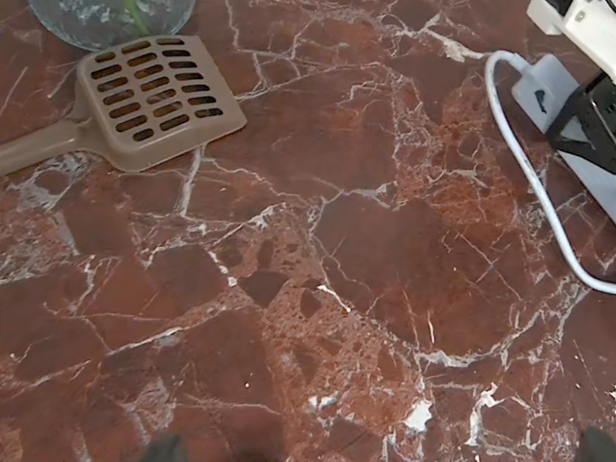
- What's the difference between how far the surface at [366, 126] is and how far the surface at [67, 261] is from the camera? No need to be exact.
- 7 cm
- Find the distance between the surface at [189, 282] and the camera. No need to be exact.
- 39 cm
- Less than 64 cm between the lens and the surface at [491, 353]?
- Yes
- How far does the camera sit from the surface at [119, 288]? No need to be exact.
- 38 cm
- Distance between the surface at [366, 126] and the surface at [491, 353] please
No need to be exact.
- 19 cm
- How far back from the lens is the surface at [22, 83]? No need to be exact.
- 42 cm
